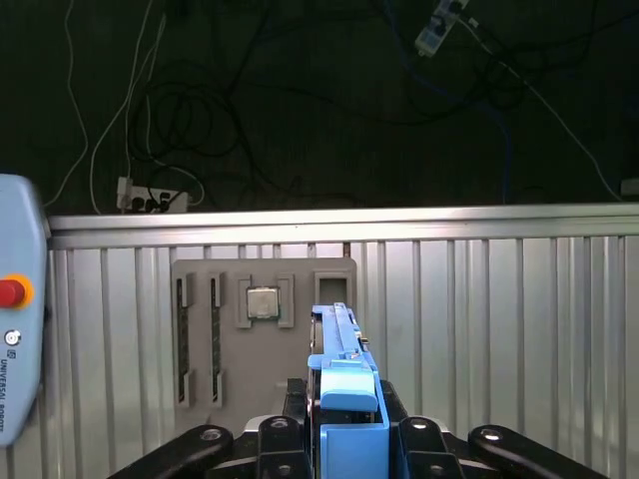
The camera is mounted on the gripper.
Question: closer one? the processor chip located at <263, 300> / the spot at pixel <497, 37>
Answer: the processor chip located at <263, 300>

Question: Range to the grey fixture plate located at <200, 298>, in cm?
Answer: 44.2 centimetres

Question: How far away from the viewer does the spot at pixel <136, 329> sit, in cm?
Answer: 45.5 centimetres

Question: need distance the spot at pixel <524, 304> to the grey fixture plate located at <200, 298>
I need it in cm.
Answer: 37.3 centimetres

